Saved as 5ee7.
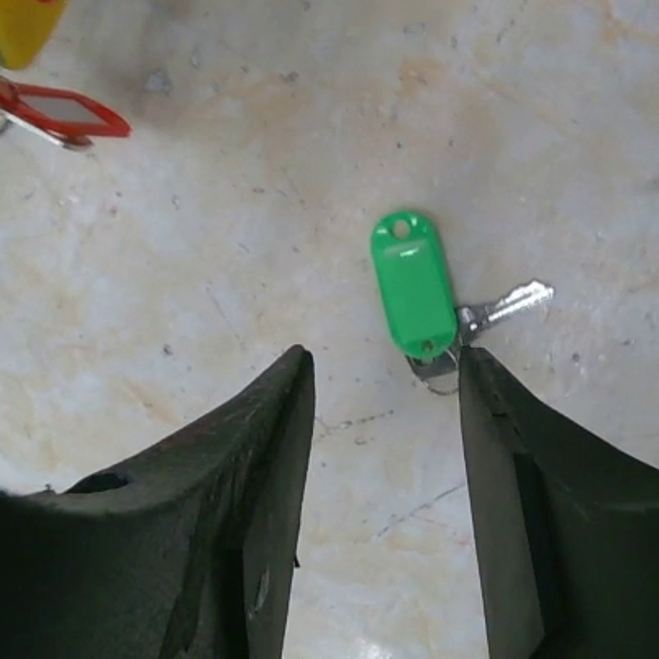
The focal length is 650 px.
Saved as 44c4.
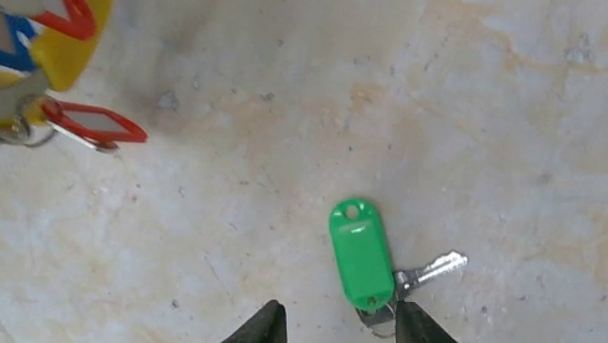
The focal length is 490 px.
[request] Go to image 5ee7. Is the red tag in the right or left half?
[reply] left
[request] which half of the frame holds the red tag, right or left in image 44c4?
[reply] left
